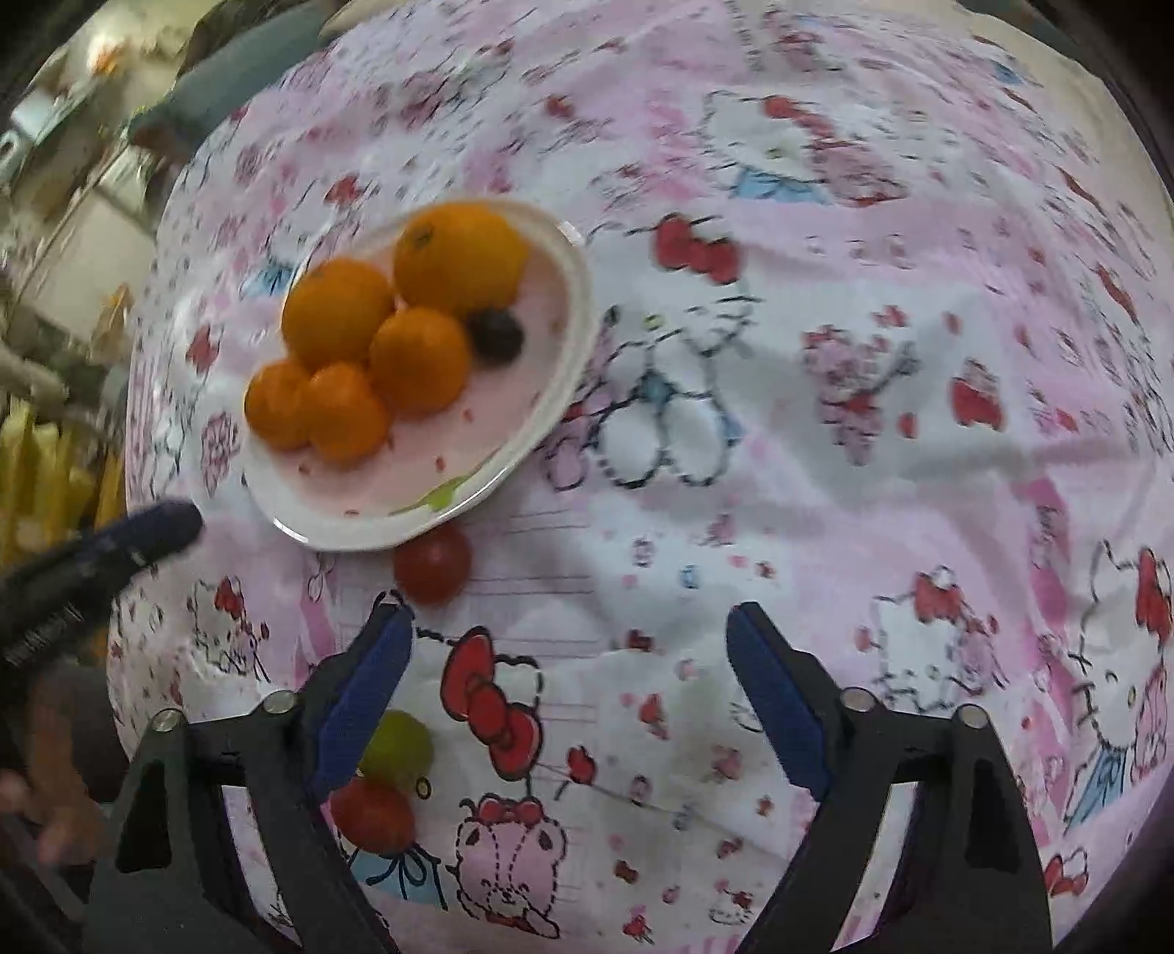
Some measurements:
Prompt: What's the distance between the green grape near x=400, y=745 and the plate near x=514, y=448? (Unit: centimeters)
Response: 11.8 centimeters

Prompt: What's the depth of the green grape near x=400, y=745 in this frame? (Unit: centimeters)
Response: 13.9 centimeters

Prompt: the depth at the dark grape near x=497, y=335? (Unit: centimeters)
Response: 18.5 centimeters

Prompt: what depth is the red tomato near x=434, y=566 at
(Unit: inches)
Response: 6.2 inches

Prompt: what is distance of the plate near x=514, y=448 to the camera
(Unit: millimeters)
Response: 157 millimeters

